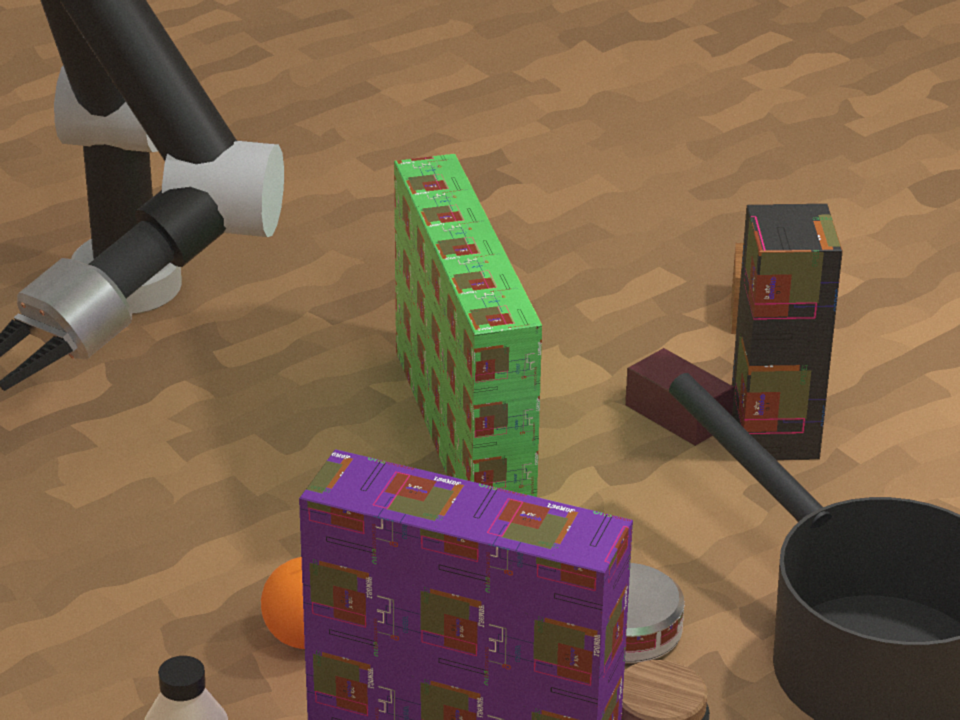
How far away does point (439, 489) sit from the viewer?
155.8 cm

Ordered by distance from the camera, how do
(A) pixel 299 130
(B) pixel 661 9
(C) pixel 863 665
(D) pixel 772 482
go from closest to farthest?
(C) pixel 863 665, (D) pixel 772 482, (A) pixel 299 130, (B) pixel 661 9

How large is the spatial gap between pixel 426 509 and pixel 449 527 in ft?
0.077

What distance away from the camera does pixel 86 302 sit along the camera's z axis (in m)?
1.882

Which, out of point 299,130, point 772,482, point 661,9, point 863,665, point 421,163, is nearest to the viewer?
point 863,665

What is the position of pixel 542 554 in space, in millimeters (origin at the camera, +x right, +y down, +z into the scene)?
(38, 119, 1504)

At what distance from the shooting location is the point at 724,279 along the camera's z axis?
7.468 feet

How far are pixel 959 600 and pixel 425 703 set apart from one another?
47.3 centimetres

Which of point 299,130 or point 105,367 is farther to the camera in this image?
point 299,130

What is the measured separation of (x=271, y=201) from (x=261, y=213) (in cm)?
3.2

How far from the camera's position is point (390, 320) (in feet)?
7.259

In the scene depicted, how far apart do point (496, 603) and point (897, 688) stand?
35.2 cm

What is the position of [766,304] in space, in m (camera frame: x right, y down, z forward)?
(0.228, -0.044, 1.953)

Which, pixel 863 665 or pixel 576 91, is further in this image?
pixel 576 91

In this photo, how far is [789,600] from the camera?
175.6 centimetres

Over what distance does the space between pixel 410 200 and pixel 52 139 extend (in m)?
0.609

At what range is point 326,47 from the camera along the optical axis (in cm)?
266.1

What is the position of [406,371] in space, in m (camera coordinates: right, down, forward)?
(-0.064, 0.010, 2.132)

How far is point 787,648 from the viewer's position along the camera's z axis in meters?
1.779

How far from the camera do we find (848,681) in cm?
173.8

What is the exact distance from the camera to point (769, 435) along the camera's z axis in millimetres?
2026

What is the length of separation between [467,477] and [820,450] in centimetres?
31.0

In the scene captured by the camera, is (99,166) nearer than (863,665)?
No
